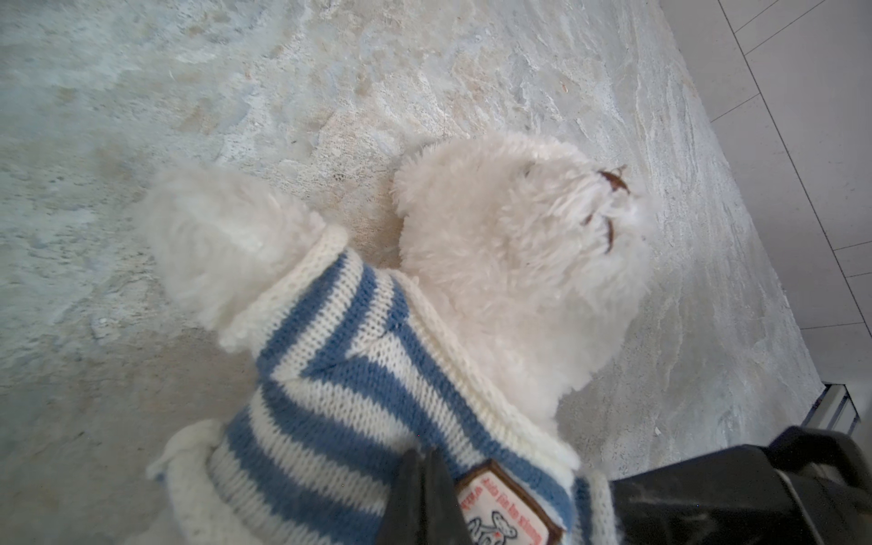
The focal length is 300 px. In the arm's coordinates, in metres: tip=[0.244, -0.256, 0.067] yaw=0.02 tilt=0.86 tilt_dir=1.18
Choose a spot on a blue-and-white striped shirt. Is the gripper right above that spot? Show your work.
Blue-and-white striped shirt: pixel (354, 377)
Spot straight below the gripper: (362, 439)
Offset right in the image: about -0.023 m
Offset up in the image: about 0.023 m
Image right, in the arm's axes = (cos(yaw), sin(yaw)) = (cos(0.02), sin(0.02)) = (1.000, 0.020)
Image up, in the arm's axes = (-sin(yaw), cos(yaw)) = (-0.020, 1.000)
Move = offset right * image right + offset up * image up = -0.023 * (1.000, 0.020) + 0.023 * (-0.020, 1.000) = (-0.023, 0.023) m
Target = tip + move = (0.244, -0.256) + (-0.023, 0.023) = (0.221, -0.233) m
Distance to move = sqrt((-0.023)^2 + 0.023^2) = 0.033 m
Lined up (within 0.02 m)? 0.033 >= 0.02, so no
